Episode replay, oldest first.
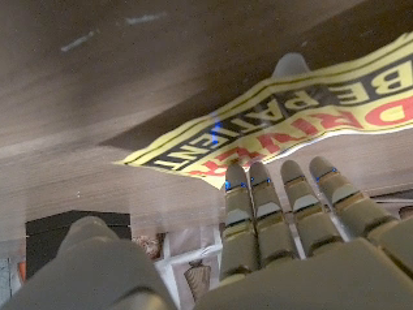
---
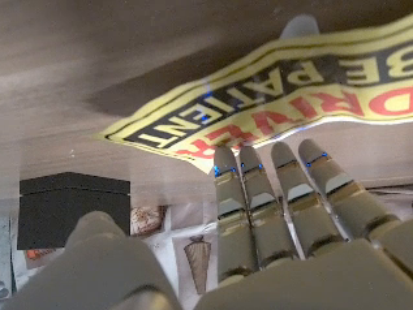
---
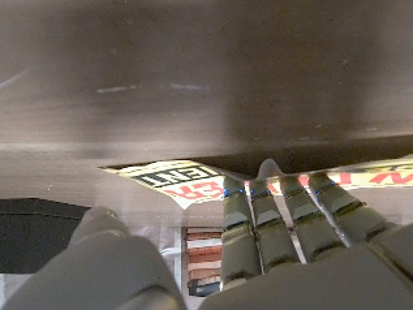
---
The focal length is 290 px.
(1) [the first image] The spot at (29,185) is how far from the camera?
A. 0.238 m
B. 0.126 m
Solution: A. 0.238 m
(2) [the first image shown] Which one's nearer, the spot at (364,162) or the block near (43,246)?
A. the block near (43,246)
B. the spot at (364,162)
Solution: B. the spot at (364,162)
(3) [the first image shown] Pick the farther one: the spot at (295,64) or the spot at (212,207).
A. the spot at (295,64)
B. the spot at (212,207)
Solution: B. the spot at (212,207)
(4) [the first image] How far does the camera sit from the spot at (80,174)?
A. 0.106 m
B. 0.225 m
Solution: B. 0.225 m
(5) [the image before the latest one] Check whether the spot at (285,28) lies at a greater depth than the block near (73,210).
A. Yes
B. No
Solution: B. No
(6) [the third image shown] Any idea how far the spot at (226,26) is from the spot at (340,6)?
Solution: 0.017 m
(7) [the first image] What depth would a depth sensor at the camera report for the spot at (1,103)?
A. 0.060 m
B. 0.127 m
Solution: B. 0.127 m
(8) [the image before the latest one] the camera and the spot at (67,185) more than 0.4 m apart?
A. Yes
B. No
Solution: B. No
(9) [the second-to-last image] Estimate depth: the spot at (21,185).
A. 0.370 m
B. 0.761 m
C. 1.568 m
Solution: A. 0.370 m
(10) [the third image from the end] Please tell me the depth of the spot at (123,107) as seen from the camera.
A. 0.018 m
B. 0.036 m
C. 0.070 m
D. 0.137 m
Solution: D. 0.137 m
